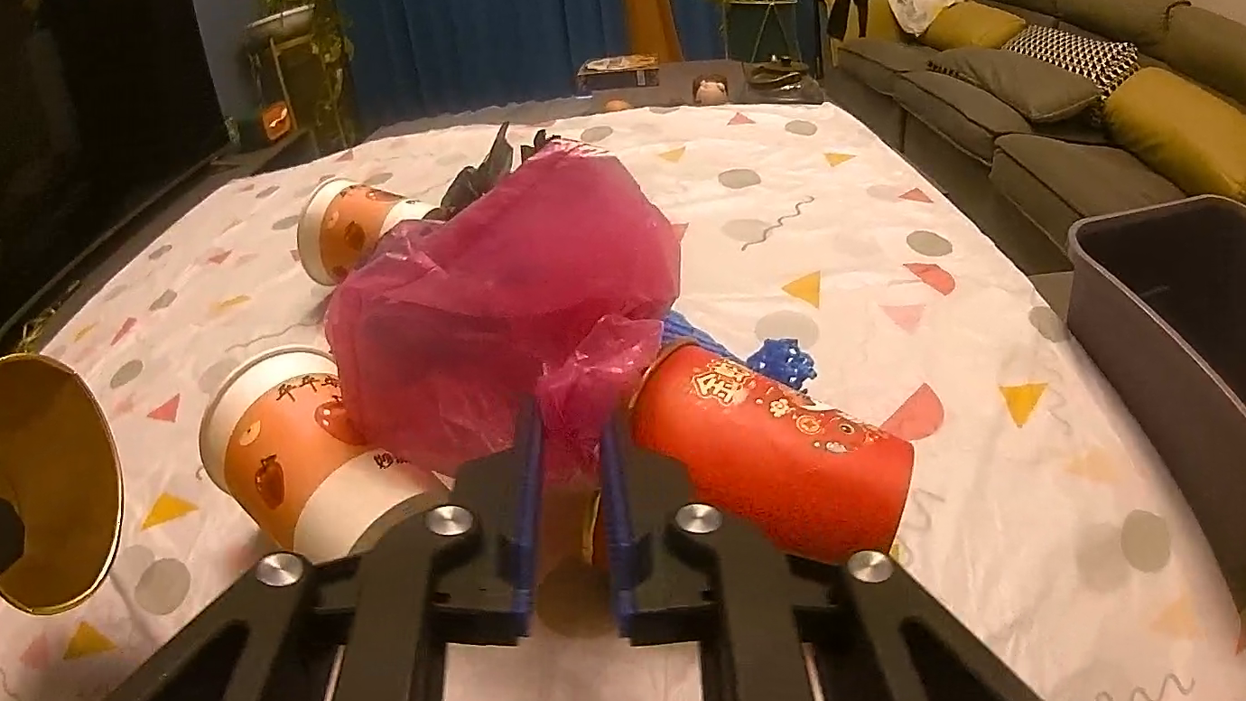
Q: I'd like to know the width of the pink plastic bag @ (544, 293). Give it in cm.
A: 7 cm
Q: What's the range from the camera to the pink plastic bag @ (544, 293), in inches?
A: 5 in
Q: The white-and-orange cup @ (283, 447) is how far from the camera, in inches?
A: 6 in
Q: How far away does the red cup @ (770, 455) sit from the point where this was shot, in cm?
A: 13 cm
